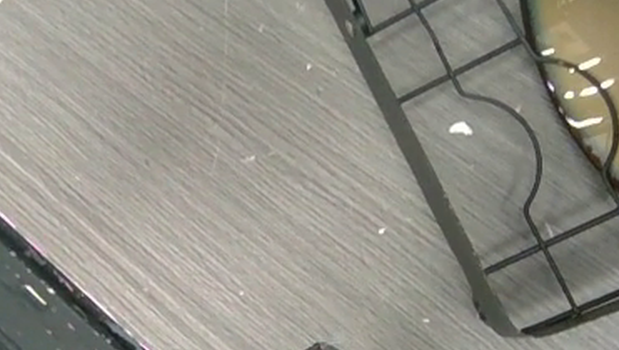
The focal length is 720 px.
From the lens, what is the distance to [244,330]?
37.8 centimetres

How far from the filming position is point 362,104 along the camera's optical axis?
0.396 m

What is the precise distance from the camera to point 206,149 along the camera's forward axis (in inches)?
15.66

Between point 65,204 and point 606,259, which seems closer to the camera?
point 606,259

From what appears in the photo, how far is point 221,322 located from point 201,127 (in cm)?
10.7

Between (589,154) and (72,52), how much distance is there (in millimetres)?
274

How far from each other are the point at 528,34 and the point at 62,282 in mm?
269

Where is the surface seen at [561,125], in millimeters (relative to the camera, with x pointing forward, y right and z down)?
(385, 117, -22)

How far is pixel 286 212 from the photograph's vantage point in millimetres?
388

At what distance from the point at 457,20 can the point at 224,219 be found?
0.153 meters

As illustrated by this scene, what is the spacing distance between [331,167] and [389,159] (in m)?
0.029

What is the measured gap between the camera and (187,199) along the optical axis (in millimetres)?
393

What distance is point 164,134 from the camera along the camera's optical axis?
40.1 cm

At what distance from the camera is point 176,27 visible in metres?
0.412

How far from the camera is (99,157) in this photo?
0.402 metres

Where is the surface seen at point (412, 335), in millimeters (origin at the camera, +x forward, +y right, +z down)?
(371, 50, 80)

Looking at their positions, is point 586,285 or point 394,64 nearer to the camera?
point 586,285

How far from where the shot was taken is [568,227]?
1.233 feet

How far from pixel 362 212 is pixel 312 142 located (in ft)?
0.148

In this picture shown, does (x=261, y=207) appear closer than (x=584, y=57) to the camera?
No

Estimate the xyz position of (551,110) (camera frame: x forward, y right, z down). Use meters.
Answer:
(0.387, 0.112, -0.029)
